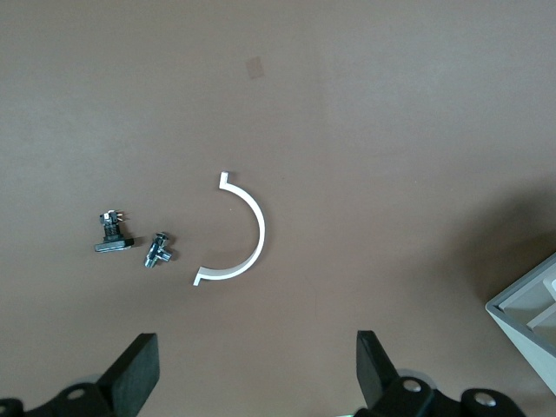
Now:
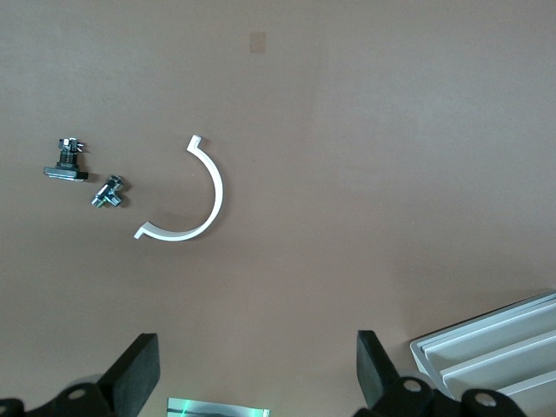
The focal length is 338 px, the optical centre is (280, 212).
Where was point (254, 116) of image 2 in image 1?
[271, 137]
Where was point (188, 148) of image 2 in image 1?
[220, 186]
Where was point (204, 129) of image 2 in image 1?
[229, 163]
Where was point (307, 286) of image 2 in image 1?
[369, 280]
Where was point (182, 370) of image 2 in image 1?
[274, 397]
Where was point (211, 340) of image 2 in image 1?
[293, 360]
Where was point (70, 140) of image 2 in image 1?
[109, 213]
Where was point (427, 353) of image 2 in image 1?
[506, 310]
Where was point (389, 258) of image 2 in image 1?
[440, 229]
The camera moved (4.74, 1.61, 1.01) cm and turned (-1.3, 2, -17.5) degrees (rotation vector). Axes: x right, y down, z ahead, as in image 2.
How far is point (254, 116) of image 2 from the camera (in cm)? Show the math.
Match in image 1: (271, 137)
Lens distortion: small
Corrected for the turn = (271, 137) rotated by (1.3, -2, 17.5) degrees = (284, 128)
Parallax in x = 284 - 254 = 30 px
Pixels from centre = 284 - 280 = 4 px
Depth = (focal length * move right - pixels from centre * move ahead) / parallax = (338 * 4.74 - 4 * 1.01) / 30 = (1602.12 - 4.04) / 30 = 1598.08 / 30 = 53.3 cm
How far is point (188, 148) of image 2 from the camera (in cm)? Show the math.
Match in image 1: (220, 186)
Lens distortion: small
Corrected for the turn = (220, 186) rotated by (1.3, -2, 17.5) degrees = (220, 159)
Parallax in x = 220 - 188 = 32 px
Pixels from centre = 220 - 280 = -60 px
Depth = (focal length * move right - pixels from centre * move ahead) / parallax = (338 * 4.74 - (-60) * 1.01) / 32 = (1602.12 - (-60.6)) / 32 = 1662.72 / 32 = 52.0 cm
